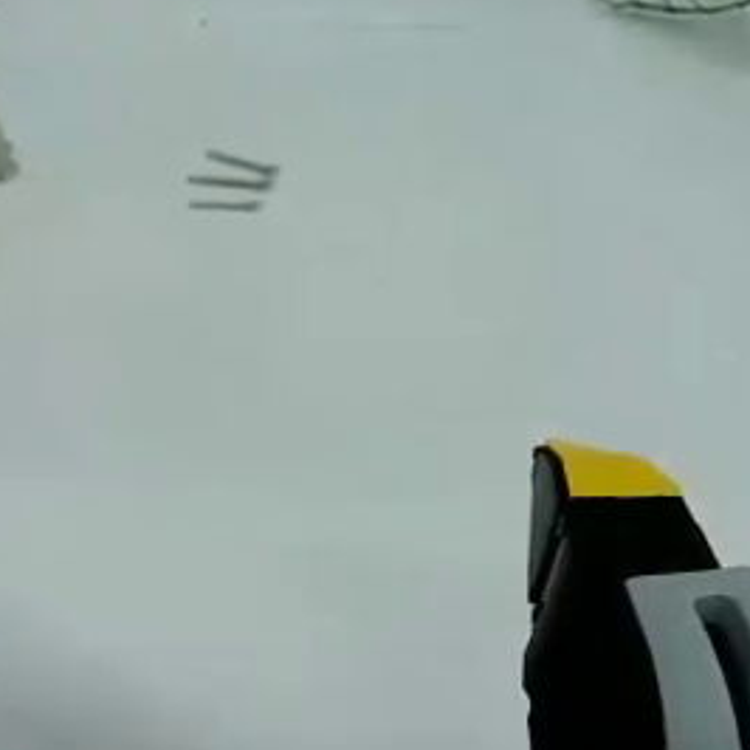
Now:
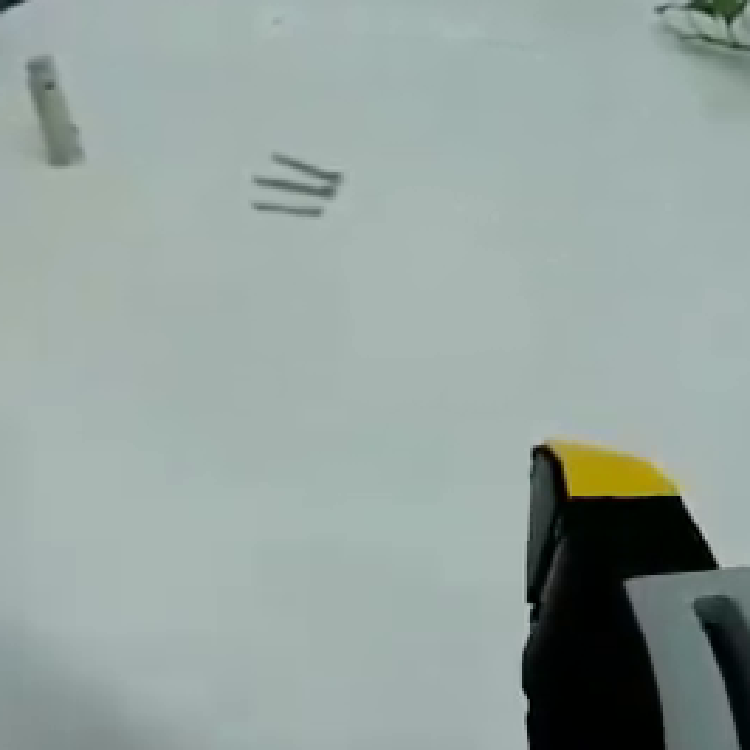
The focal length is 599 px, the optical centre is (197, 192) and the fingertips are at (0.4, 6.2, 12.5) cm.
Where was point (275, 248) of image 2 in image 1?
[215, 248]
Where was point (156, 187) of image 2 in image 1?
[93, 194]
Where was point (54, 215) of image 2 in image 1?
out of view
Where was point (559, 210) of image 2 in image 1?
[502, 185]
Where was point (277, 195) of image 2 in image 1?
[214, 193]
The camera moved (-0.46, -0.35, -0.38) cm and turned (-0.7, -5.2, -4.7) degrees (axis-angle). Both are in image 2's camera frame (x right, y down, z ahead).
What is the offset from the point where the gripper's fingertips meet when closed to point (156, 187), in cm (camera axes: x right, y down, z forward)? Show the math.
Same point in image 1: (93, 194)
Lens distortion: small
Without the rotation = (93, 194) rotated by (0.7, 5.2, 4.7) degrees = (149, 180)
Parallax in x = 149 - 156 = -7 px, too small to triangulate
Depth: about 36.8 cm
Right of the camera = (x - centre x) * depth / focal length = (156 - 197) * 36.8 / 599 = -2.5 cm
Down from the camera = (y - centre y) * depth / focal length = (187 - 192) * 36.8 / 599 = -0.3 cm
From the fingertips = (right, down, depth) - fingertips = (-2.5, -0.3, 36.8) - (0.4, 6.2, 12.5) = (-2.9, -6.5, 24.3) cm
Would the fingertips close on that exact spot? no
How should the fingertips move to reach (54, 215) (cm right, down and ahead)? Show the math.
Same point in image 1: out of view, so can't triangulate
Depth: about 36.3 cm
Right of the camera: about -8.8 cm
Down from the camera: about 1.5 cm
From the fingertips = (right, down, depth) - fingertips = (-8.8, 1.5, 36.3) - (0.4, 6.2, 12.5) = (-9.2, -4.7, 23.8) cm
Would the fingertips close on that exact spot? no
